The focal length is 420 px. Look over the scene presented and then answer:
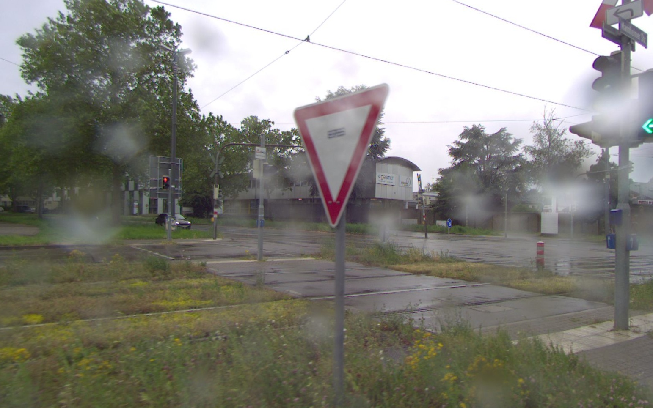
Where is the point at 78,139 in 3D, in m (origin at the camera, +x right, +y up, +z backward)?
(-19.11, 4.78, -32.40)

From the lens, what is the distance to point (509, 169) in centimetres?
7236

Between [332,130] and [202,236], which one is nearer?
[332,130]

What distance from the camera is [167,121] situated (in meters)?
30.6

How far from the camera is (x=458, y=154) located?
7684 centimetres

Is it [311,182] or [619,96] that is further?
[619,96]

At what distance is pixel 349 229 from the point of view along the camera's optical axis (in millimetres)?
2363

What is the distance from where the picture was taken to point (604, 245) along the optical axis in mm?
5526

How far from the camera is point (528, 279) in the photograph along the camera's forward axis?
9.40m

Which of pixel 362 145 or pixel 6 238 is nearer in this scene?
pixel 362 145

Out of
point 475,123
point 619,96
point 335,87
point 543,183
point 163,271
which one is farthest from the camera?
point 475,123

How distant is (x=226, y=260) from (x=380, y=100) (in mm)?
9898

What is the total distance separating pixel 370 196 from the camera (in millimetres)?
2319

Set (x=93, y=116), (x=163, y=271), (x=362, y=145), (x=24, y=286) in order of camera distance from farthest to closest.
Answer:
(x=93, y=116)
(x=163, y=271)
(x=24, y=286)
(x=362, y=145)

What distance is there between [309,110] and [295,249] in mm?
821

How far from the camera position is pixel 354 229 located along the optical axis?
92.7 inches

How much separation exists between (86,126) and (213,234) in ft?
48.4

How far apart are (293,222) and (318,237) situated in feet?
0.67

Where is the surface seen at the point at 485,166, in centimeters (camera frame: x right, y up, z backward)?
(2725, 617, -7116)

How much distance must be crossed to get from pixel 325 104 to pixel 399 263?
9845 millimetres

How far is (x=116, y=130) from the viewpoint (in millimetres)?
30852

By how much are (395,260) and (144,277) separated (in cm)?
703

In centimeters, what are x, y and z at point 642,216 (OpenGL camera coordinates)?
(3769, -145, -4930)
